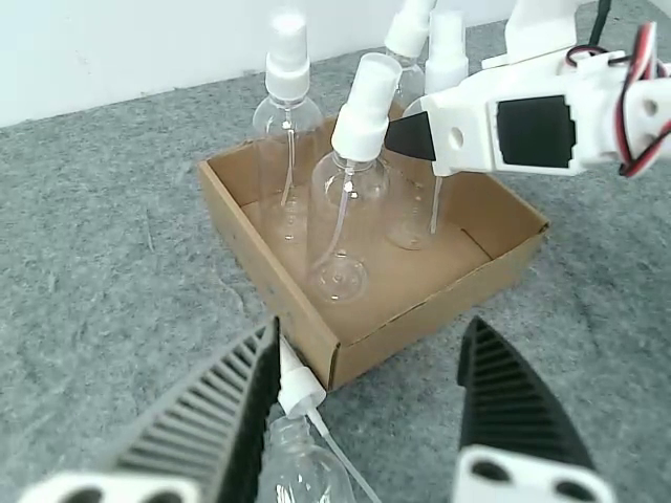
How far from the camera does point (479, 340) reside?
0.113 metres

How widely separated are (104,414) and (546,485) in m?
0.223

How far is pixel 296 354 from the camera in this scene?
0.254m

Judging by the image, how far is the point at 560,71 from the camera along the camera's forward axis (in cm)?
20.1

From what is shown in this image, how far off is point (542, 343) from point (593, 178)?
177mm

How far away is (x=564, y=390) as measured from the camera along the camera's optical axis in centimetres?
27.2

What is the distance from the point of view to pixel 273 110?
9.81 inches

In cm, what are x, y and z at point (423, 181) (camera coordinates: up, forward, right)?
(4.6, 30.4, 5.8)

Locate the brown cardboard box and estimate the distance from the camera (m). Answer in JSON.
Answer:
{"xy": [263, 267], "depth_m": 0.253}

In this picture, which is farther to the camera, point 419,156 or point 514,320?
point 514,320

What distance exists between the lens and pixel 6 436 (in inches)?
8.88

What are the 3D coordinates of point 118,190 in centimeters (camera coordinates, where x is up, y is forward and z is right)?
(4.5, 33.8, -15.3)

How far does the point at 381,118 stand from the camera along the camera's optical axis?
204 mm

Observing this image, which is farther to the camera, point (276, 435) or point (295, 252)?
point (295, 252)

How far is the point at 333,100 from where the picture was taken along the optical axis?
437 mm

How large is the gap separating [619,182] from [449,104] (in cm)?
25.7

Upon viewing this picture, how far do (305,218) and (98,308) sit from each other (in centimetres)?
13.9

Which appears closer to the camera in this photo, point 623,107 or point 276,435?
point 623,107
